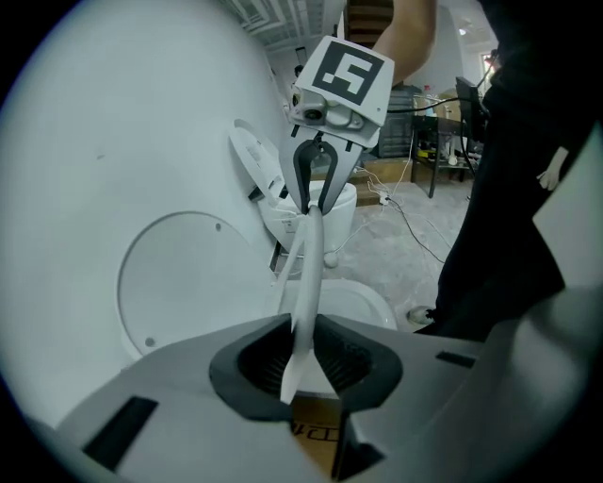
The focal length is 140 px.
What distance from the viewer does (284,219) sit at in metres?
0.890

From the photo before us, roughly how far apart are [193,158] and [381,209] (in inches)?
59.48

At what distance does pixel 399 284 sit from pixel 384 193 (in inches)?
40.81

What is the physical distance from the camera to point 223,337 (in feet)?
0.201

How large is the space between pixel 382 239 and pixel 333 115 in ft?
3.732

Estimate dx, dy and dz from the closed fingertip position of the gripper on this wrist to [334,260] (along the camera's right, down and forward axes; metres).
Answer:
(0.237, 0.081, 0.896)

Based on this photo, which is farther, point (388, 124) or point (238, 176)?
point (388, 124)

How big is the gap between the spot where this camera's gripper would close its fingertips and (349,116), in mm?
191

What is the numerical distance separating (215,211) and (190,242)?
0.400 meters

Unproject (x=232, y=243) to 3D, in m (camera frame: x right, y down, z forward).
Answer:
(-0.188, 0.004, 0.364)

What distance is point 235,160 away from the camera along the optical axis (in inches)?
28.87

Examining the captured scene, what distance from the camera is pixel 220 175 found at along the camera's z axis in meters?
0.626

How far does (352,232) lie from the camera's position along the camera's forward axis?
3.924ft

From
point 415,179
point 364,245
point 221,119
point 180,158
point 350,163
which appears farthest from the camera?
point 415,179

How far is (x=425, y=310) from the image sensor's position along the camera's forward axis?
616 millimetres

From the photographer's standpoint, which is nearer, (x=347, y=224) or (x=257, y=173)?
(x=257, y=173)

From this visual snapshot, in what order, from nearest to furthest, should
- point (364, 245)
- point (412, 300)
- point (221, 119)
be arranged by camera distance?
point (221, 119) < point (412, 300) < point (364, 245)

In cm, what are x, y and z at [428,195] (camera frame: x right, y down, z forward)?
(145.5, -53.5, 126.1)

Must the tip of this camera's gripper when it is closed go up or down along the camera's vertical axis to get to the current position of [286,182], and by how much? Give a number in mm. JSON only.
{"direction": "up", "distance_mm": 132}

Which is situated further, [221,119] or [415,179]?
[415,179]

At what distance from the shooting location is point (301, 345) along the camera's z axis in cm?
9.9

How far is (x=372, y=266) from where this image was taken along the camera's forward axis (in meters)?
0.935

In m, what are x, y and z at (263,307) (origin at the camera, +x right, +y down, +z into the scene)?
(-0.128, 0.219, 0.448)

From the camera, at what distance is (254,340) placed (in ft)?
0.205

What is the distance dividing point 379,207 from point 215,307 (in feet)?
5.059

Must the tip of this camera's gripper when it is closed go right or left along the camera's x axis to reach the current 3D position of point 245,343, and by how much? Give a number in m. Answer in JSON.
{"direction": "left", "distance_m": 0.035}
